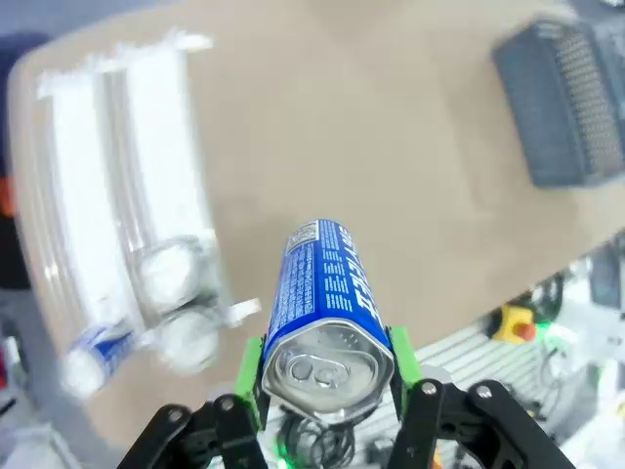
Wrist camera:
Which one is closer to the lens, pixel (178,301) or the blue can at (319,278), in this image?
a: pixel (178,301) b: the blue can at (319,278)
b: the blue can at (319,278)

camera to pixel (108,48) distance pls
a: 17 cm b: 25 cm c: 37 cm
c: 37 cm

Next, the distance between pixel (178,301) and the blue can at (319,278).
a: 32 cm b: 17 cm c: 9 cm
b: 17 cm

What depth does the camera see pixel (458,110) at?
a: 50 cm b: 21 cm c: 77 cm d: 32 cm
a: 50 cm

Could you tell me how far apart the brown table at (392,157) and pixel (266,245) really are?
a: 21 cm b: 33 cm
a: 21 cm

